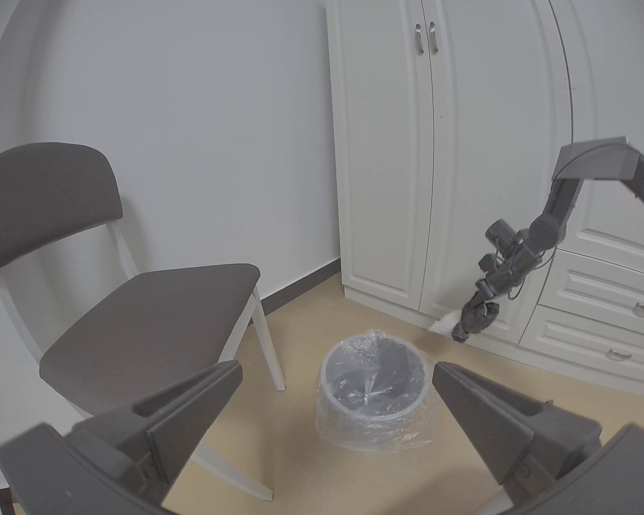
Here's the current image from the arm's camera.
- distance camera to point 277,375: 58.7 cm.
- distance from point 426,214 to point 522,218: 30.0 cm.
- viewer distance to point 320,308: 103.3 cm.
